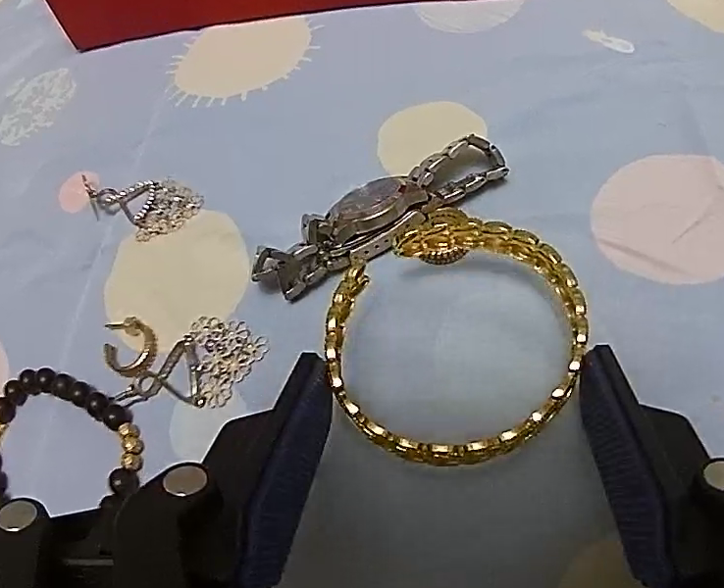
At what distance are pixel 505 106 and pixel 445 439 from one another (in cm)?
11.0

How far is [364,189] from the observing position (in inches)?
7.07

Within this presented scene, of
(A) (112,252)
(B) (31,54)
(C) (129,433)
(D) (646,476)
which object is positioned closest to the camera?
(D) (646,476)

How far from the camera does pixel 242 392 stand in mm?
160

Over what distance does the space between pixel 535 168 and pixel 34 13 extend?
347 millimetres

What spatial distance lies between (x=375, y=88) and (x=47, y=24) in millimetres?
245

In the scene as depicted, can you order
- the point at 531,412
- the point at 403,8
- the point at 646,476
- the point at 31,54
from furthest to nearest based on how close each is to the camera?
the point at 31,54
the point at 403,8
the point at 531,412
the point at 646,476

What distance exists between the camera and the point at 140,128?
0.23 m

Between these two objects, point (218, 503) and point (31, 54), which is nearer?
point (218, 503)

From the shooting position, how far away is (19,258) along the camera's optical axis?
0.21 meters

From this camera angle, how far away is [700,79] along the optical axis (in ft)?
0.56

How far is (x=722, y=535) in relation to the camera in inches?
2.57

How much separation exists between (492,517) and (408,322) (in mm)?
55

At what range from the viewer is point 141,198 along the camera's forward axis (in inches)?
8.18

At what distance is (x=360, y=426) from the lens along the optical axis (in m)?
0.13

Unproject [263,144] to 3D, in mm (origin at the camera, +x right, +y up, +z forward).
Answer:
(-35, 51, 205)

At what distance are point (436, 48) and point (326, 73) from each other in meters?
0.04

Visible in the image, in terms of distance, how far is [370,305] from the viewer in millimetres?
163

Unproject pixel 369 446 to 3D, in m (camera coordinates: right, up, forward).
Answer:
(0.001, -0.037, 0.144)

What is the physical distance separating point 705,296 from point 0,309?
0.769 feet

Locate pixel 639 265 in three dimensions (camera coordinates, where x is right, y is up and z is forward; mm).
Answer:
(72, 6, 147)

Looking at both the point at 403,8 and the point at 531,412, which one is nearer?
the point at 531,412
